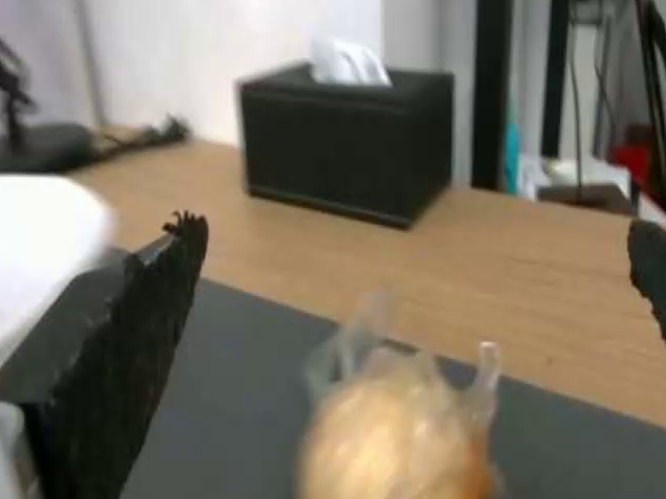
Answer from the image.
Q1. Range to point 56,138?
A: 119 cm
B: 69 cm
A1. B

Q2. distance camera point 278,304
A: 8 cm
B: 37 cm
C: 18 cm
A2. B

Q3. Estimate depth: point 124,126.
A: 85 cm
B: 33 cm
C: 53 cm
A3. A

